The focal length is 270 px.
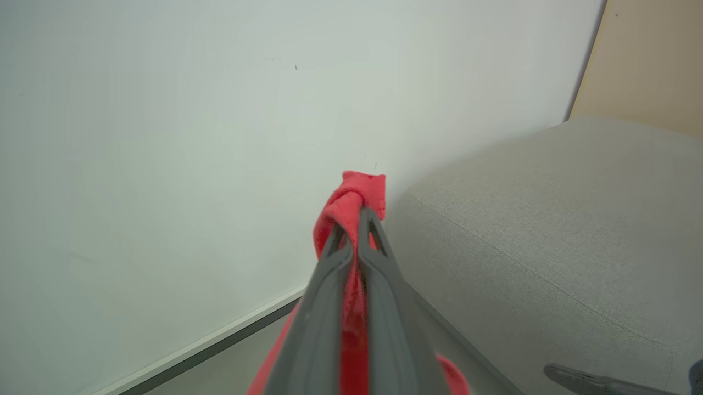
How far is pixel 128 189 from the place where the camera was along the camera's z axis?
15.68 inches

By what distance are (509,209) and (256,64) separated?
526 millimetres

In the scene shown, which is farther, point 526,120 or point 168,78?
point 526,120

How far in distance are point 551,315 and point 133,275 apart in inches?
26.64

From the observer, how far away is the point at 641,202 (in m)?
0.48

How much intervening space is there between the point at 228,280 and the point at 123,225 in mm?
228

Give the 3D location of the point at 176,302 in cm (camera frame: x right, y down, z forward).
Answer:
(-34.0, 21.9, 51.6)

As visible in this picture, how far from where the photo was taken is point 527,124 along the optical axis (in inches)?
43.22

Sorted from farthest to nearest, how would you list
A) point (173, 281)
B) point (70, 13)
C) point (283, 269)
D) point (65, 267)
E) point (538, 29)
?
point (538, 29) > point (283, 269) > point (173, 281) > point (65, 267) > point (70, 13)

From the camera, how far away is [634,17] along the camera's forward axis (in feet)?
2.90

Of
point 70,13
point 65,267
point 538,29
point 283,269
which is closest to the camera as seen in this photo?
point 70,13

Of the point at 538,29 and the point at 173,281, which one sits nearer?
the point at 173,281

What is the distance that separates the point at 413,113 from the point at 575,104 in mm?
974

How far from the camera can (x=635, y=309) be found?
341 millimetres

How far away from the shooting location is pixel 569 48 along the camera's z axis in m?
1.04

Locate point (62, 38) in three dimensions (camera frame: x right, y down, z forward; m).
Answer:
(-0.343, -0.184, 0.295)

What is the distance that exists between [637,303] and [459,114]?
1.956 ft

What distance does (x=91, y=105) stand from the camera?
0.34 meters

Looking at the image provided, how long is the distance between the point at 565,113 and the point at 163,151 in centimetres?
165.6

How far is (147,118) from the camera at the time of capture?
37.8 cm

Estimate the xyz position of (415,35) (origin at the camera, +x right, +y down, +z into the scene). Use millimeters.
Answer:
(146, -349, 591)

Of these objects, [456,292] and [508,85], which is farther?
[508,85]

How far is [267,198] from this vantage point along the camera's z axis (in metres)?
0.54
